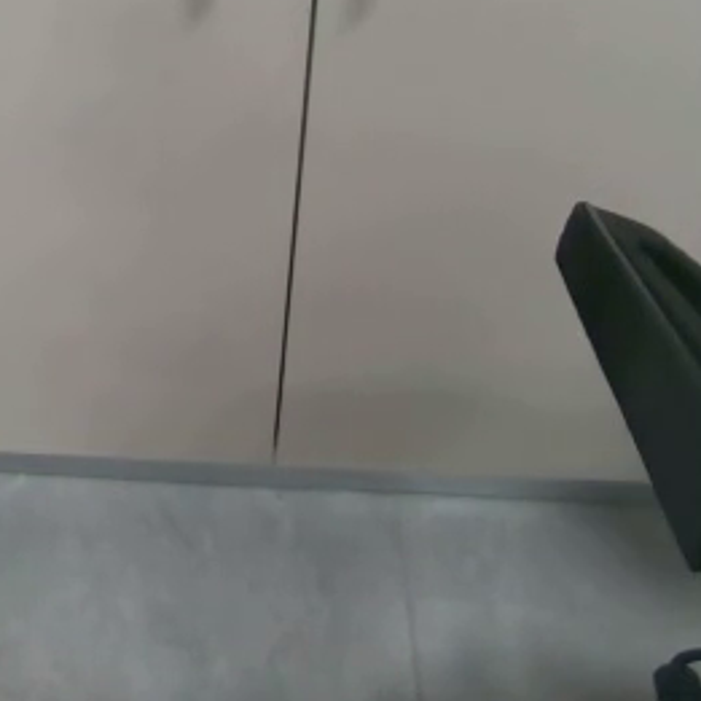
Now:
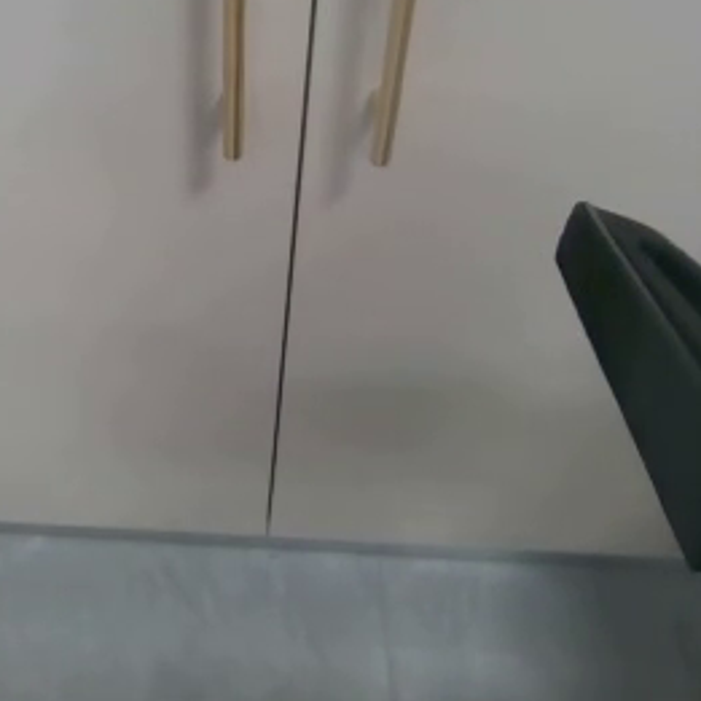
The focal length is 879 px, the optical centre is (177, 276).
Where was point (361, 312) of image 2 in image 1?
[385, 172]
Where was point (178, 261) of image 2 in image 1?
[175, 104]
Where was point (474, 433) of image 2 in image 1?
[510, 332]
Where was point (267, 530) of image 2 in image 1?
[273, 458]
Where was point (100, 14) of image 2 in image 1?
out of view
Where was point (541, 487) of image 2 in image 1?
[583, 400]
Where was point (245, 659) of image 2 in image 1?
[249, 605]
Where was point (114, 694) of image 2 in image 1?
[103, 642]
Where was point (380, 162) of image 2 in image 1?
out of view
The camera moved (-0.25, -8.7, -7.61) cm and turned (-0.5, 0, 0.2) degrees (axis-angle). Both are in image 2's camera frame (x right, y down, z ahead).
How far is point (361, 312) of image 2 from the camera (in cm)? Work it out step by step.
Same point in image 1: (385, 172)
Lens distortion: small
Corrected for the turn = (385, 172) rotated by (0.5, 0, -0.2) degrees = (385, 163)
Parallax in y = 163 - 312 = -149 px
Pixels from centre = 163 - 276 = -113 px
Depth = (focal length * move down - pixels from centre * move ahead) / parallax = (879 * (-8.7) - (-113) * (-7.61)) / (-149) = (-7647.3 - 859.93) / (-149) = -8507.23 / (-149) = 57.1 cm
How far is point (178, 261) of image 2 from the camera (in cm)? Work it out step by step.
Same point in image 1: (175, 104)
Lens distortion: small
Corrected for the turn = (175, 104) rotated by (0.5, 0, -0.2) degrees = (174, 96)
Parallax in y = 96 - 261 = -165 px
Pixels from centre = 96 - 276 = -180 px
Depth = (focal length * move down - pixels from centre * move ahead) / parallax = (879 * (-8.7) - (-180) * (-7.61)) / (-165) = (-7647.3 - 1369.8) / (-165) = -9017.1 / (-165) = 54.6 cm
